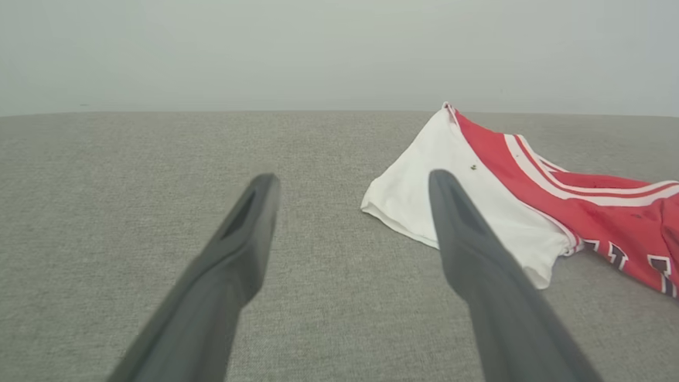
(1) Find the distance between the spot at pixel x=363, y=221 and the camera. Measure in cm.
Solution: 28.4 centimetres
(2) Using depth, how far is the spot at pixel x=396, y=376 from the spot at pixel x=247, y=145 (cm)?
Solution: 24.6 centimetres
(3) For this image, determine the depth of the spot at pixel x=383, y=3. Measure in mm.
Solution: 528 millimetres
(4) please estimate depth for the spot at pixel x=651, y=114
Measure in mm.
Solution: 710 millimetres
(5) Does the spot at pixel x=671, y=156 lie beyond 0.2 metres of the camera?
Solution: yes
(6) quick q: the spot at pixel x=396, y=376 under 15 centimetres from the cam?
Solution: no
